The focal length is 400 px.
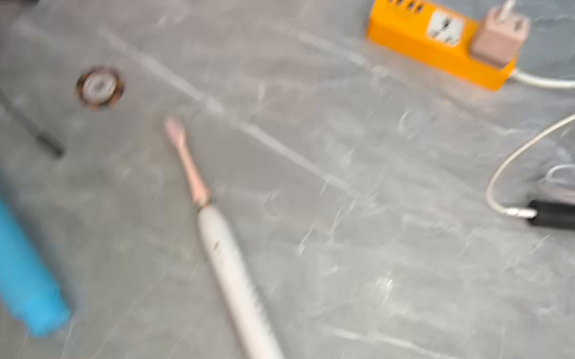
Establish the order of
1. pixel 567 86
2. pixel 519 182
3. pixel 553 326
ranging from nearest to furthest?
pixel 553 326 → pixel 519 182 → pixel 567 86

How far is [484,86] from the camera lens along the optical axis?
0.405 meters

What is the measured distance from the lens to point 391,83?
1.345ft

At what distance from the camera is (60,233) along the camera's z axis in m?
0.361

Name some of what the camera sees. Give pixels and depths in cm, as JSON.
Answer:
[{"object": "toothbrush", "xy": [234, 269], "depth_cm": 32.3}]

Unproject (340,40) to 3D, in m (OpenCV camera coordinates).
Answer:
(0.061, -0.140, 0.429)

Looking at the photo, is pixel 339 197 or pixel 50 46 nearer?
pixel 339 197

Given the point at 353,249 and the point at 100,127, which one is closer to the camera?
the point at 353,249

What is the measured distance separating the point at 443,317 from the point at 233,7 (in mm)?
362

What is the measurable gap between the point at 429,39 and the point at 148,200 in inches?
12.02

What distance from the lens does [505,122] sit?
1.281ft

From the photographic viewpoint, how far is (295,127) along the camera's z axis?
0.393 metres

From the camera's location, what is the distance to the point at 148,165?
38.0 centimetres

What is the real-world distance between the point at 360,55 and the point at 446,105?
10.4 centimetres

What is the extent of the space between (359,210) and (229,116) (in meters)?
0.151

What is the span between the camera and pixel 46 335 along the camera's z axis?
332 millimetres

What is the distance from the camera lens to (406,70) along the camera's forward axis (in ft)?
1.363

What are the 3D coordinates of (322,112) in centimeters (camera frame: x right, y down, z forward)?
(3.8, -6.3, 39.8)
